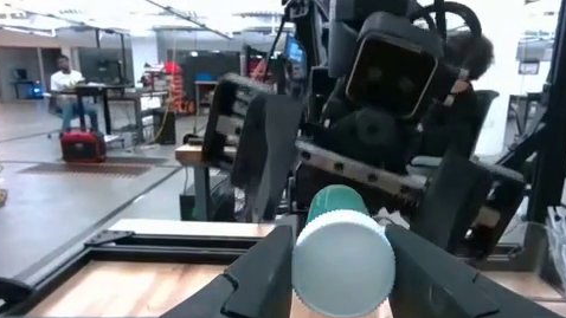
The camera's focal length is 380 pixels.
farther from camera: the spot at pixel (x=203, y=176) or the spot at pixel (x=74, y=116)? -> the spot at pixel (x=74, y=116)
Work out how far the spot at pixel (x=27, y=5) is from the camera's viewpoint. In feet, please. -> approx. 15.7 feet
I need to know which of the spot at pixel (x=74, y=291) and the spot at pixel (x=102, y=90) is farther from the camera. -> the spot at pixel (x=102, y=90)
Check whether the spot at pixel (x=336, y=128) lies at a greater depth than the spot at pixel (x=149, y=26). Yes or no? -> no
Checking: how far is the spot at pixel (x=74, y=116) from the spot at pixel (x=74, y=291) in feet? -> approx. 17.0 feet
